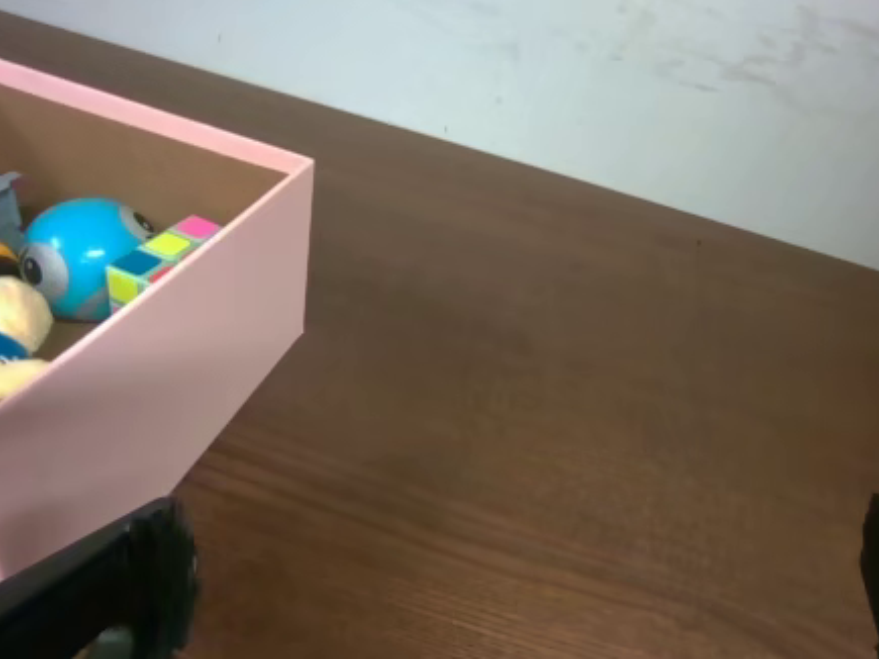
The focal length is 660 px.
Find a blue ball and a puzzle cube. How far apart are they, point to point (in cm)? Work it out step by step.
Blue ball: at (87, 231), depth ≈ 29.6 cm
Puzzle cube: at (146, 263), depth ≈ 28.3 cm
Offset across the image ≈ 3.7 cm
Depth offset = 29.6 - 28.3 = 1.3 cm
Total distance = √(offset across the image² + depth offset²) = √(3.7² + 1.3²) = 3.9 cm
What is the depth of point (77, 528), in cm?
20.6
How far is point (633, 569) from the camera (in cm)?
28.7
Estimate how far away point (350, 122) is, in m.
0.60
